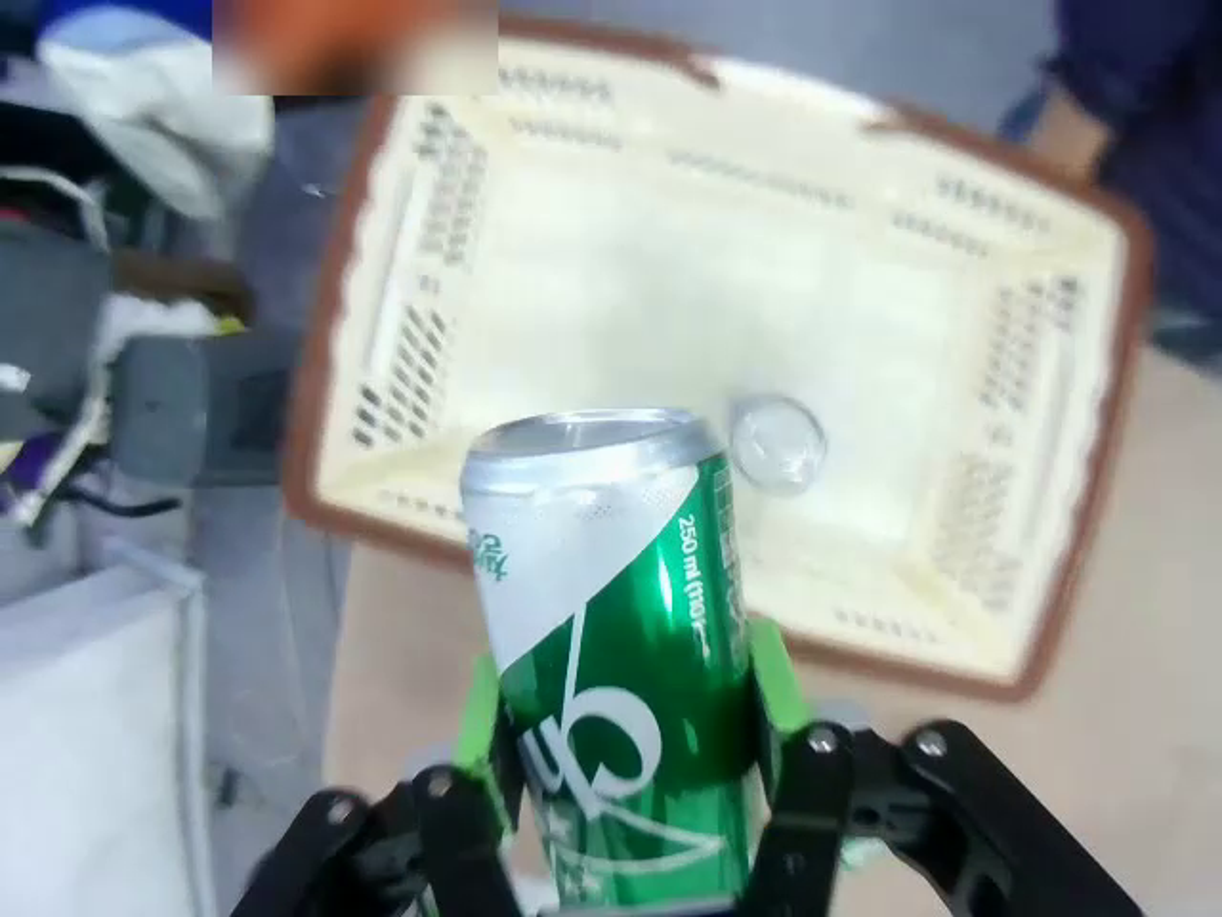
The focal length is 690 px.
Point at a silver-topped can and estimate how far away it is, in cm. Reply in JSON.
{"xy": [627, 660], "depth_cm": 11.5}
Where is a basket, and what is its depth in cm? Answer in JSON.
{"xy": [900, 325], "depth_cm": 46.4}
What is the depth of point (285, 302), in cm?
128.2
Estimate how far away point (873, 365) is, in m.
0.474
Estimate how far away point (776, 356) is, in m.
0.479
